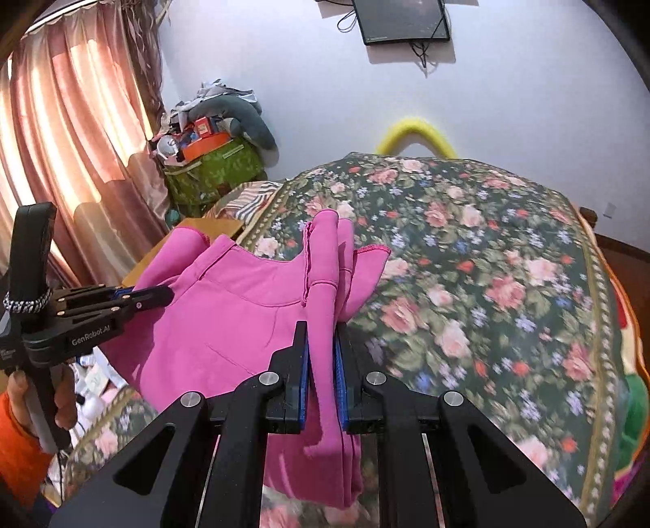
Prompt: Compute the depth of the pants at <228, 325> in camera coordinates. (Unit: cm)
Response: Approximately 17.1 cm

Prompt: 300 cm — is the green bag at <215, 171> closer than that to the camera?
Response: Yes

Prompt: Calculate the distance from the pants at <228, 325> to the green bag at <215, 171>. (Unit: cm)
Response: Approximately 134.4 cm

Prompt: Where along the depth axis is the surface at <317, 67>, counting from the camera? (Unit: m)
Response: Approximately 0.992 m

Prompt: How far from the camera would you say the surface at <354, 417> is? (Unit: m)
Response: Approximately 0.061 m

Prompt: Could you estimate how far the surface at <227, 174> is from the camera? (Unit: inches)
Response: Approximately 52.3 in

